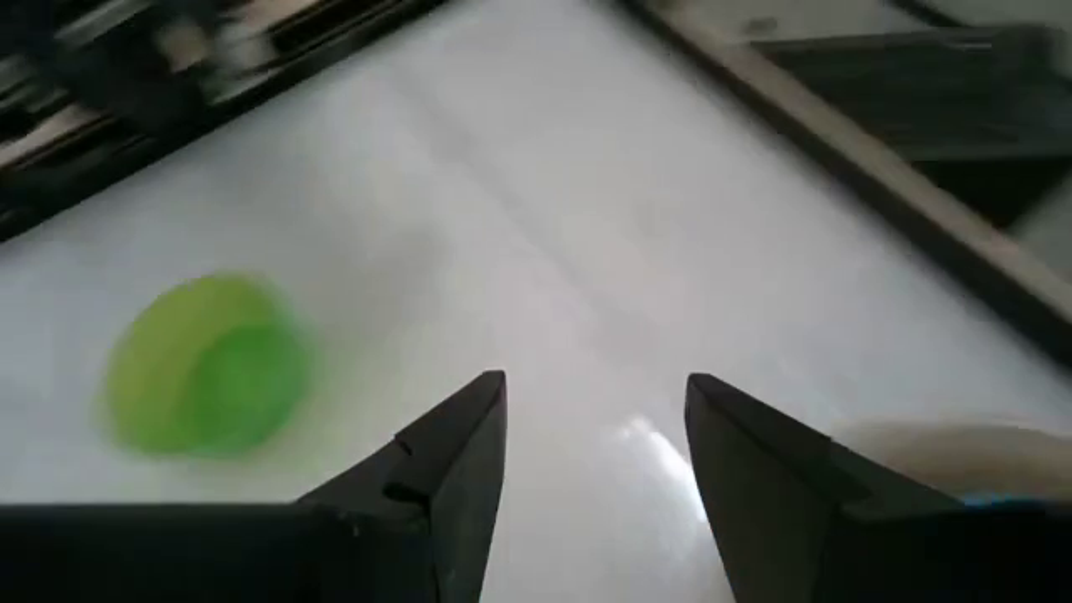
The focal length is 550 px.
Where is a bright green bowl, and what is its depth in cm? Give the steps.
Position in the image: (206, 382)
Edges: (110, 419), (295, 326)
Size in the image = √((295 - 110)² + (419 - 326)²) = 207 px
Physical size ≈ 13.6 cm
Depth = focal length · physical size / size in the image = 550 · 13.6 / 207 = 36.1 cm
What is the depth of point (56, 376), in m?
0.403
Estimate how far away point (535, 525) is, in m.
0.288
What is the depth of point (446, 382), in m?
0.343
